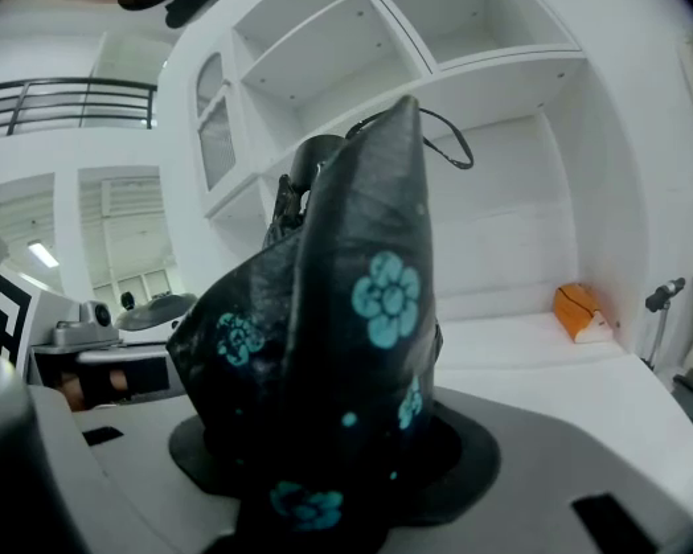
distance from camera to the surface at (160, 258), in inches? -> 141.8 inches
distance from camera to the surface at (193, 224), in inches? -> 46.0 inches
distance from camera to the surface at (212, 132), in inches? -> 19.0 inches
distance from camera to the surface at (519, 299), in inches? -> 17.9 inches
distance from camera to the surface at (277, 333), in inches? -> 2.4 inches
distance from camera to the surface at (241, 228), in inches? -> 26.6 inches
